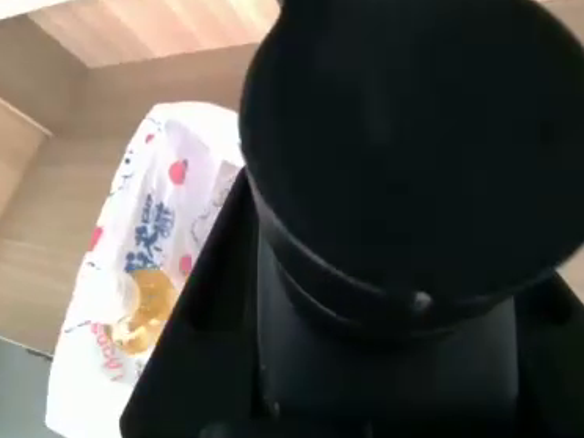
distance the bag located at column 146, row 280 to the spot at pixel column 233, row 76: 393 mm
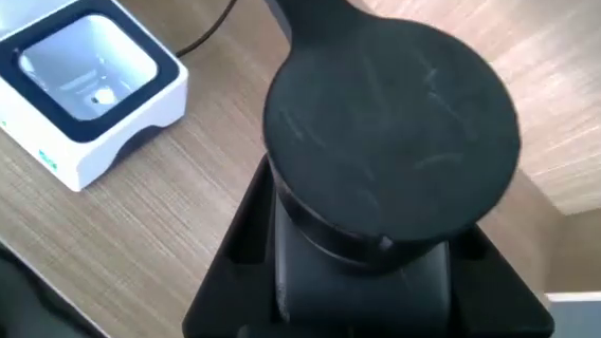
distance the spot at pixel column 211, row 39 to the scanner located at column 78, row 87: 157 mm
